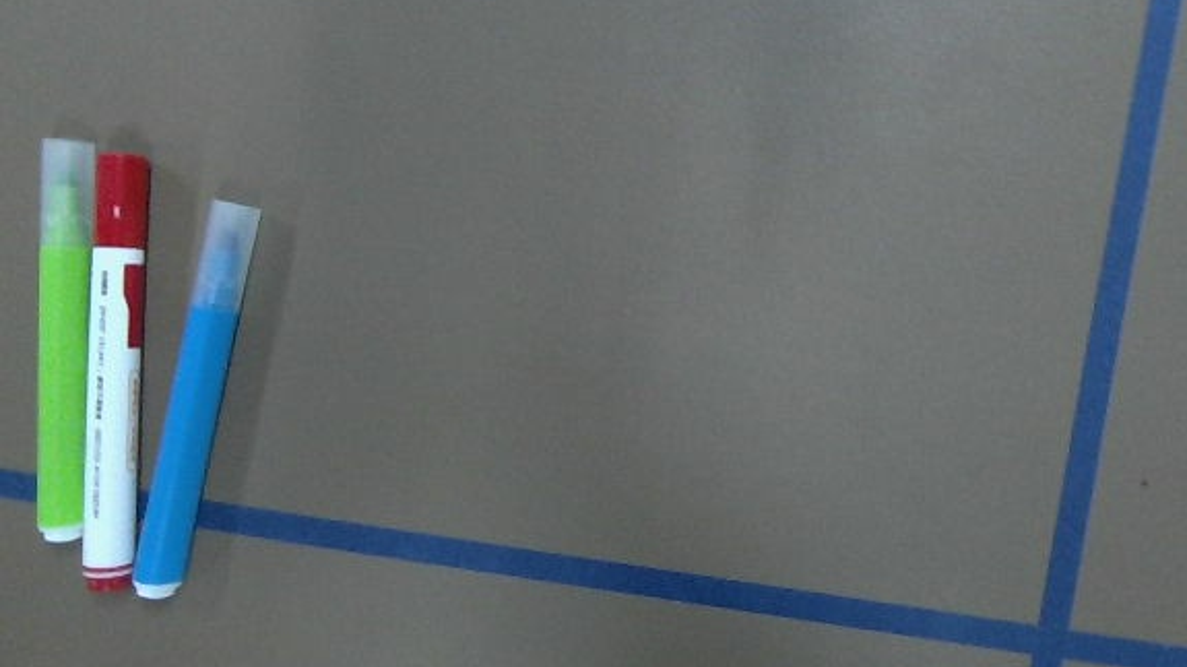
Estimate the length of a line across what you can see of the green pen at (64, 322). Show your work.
Actual size ≈ 13.3 cm
Opposite edges: (59, 542), (69, 139)
Size in the image = sqrt((69 - 59)^2 + (542 - 139)^2) = 403 px
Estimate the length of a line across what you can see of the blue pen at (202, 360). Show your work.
Actual size ≈ 13.1 cm
Opposite edges: (154, 597), (235, 205)
Size in the image = sqrt((235 - 154)^2 + (597 - 205)^2) = 400 px
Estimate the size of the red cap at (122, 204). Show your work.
Actual size ≈ 3.0 cm
Opposite edges: (121, 246), (124, 153)
Size in the image = sqrt((124 - 121)^2 + (246 - 153)^2) = 93 px
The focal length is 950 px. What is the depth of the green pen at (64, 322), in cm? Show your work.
Distance = focal length * actual size / size in the image = 950 * 13.3 / 403 = 31.4 cm
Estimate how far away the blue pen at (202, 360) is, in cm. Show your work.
Distance = focal length * actual size / size in the image = 950 * 13.1 / 400 = 31.1 cm
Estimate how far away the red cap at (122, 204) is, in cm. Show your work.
Distance = focal length * actual size / size in the image = 950 * 3.0 / 93 = 30.6 cm
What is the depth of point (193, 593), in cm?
32.3
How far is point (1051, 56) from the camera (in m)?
0.309
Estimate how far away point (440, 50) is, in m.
0.316
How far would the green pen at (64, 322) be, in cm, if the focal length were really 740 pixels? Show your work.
Distance = focal length * actual size / size in the image = 740 * 13.3 / 403 = 24.4 cm
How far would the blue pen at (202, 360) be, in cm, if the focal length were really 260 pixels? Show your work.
Distance = focal length * actual size / size in the image = 260 * 13.1 / 400 = 8.5 cm
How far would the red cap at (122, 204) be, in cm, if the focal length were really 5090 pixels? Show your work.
Distance = focal length * actual size / size in the image = 5090 * 3.0 / 93 = 164.2 cm
